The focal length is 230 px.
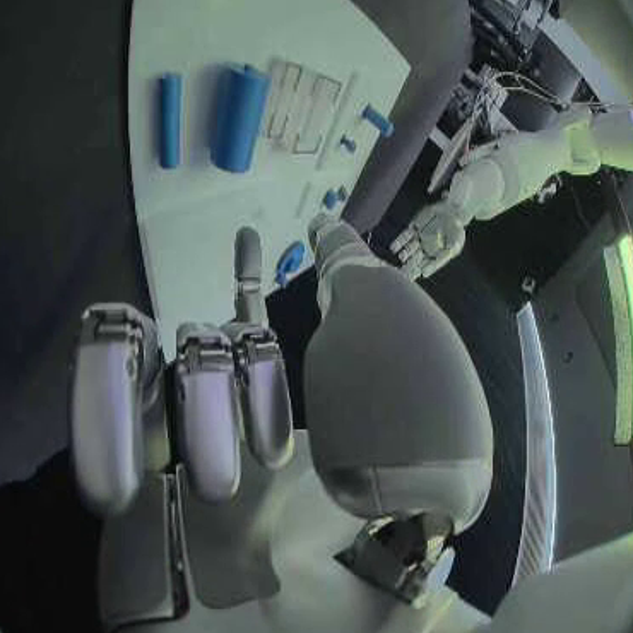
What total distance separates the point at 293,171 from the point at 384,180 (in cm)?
39.3

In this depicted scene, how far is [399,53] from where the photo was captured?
0.232m

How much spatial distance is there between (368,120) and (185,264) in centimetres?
27.7

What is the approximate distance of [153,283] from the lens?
0.186 metres

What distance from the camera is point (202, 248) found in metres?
0.218

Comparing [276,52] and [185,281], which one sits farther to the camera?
[185,281]

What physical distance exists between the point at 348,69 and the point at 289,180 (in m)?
0.126

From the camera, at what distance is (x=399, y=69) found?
25.7cm

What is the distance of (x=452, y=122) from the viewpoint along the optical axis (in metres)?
1.301

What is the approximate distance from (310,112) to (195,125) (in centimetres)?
11.0

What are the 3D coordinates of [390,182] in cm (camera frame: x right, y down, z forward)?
(22.2, -30.9, 61.1)

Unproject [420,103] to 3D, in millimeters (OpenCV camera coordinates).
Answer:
(236, -366, 395)

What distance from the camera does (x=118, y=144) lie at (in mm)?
91

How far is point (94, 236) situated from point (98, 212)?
0.62 inches

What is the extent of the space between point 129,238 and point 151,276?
0.046 m

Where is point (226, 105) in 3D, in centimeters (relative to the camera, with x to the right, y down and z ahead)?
(-5.5, -10.8, 11.5)

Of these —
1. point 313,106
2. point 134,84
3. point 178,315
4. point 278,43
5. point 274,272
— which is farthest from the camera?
point 274,272

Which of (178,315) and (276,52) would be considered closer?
(276,52)

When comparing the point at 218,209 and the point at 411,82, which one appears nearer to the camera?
the point at 218,209

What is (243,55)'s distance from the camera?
0.115 metres

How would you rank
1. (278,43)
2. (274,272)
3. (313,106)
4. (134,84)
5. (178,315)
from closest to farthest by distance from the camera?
(134,84) → (278,43) → (313,106) → (178,315) → (274,272)

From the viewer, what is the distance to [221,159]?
139 millimetres

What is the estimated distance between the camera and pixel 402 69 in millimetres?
262
